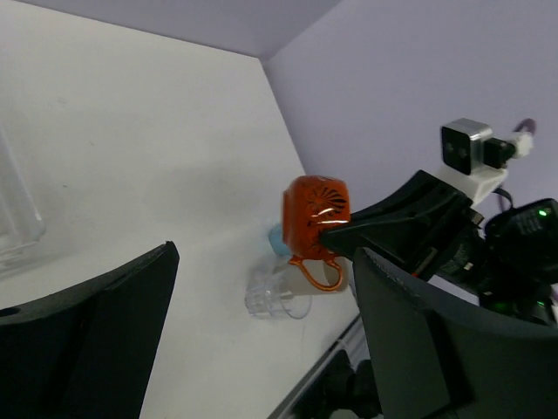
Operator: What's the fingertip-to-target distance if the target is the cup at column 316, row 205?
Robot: ~16.0 centimeters
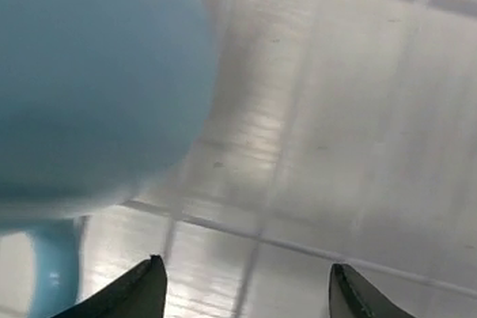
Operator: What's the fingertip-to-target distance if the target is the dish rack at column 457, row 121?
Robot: ~9.7 centimeters
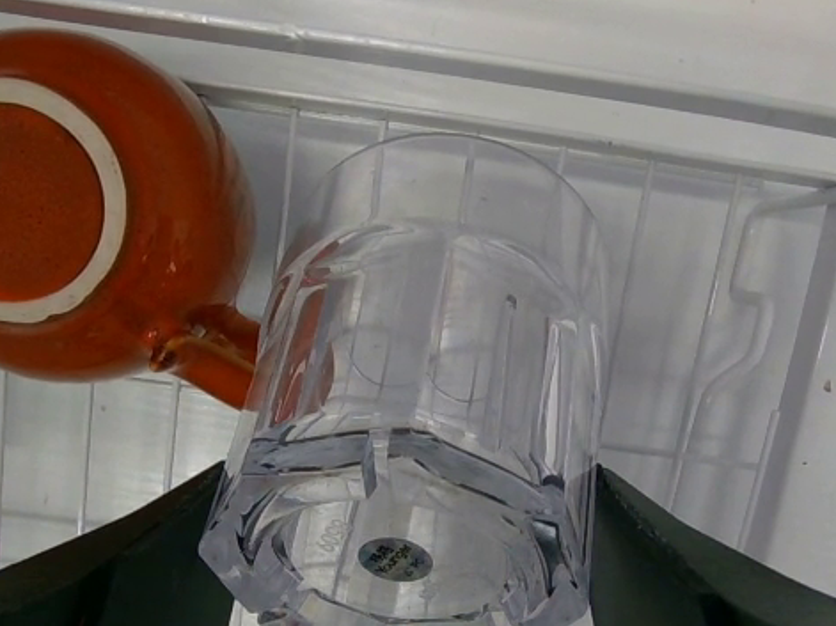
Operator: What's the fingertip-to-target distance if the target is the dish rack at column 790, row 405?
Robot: ~17.6 centimeters
